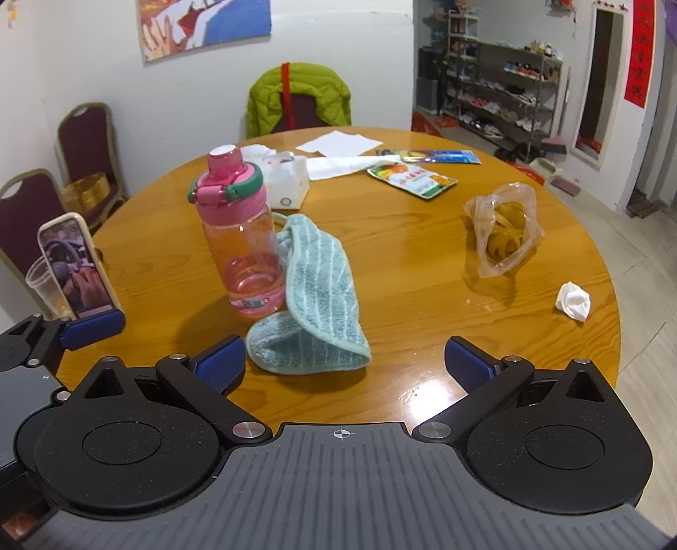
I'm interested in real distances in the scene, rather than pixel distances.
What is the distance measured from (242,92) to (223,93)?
0.348 feet

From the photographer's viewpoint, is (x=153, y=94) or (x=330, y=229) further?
(x=153, y=94)

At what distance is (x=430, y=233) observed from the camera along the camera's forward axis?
473mm

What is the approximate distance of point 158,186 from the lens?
66.9 cm

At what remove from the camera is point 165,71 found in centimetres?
122.4

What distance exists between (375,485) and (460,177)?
0.657m

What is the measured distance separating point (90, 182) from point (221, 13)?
1.099 meters

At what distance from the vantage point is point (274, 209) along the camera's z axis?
1.761ft

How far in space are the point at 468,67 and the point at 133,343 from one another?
3908 mm

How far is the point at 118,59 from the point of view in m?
1.057

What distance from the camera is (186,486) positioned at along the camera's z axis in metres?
0.041

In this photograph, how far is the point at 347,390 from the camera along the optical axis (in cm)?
29.0

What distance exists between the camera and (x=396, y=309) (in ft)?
1.197

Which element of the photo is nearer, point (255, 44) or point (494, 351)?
point (494, 351)

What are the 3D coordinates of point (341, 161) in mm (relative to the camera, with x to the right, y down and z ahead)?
(-12, -228, 656)

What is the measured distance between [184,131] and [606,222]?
2967 mm

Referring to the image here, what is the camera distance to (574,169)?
2202 millimetres

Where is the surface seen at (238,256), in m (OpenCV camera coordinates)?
(-0.107, -0.011, 0.300)

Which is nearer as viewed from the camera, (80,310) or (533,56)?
(80,310)

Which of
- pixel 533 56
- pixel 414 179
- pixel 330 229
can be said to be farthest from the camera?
pixel 533 56

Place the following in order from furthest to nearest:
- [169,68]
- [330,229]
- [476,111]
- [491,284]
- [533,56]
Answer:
[476,111]
[533,56]
[169,68]
[330,229]
[491,284]

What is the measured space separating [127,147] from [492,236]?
6.184 feet

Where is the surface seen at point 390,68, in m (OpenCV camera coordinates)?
(0.264, -1.193, 1.611)
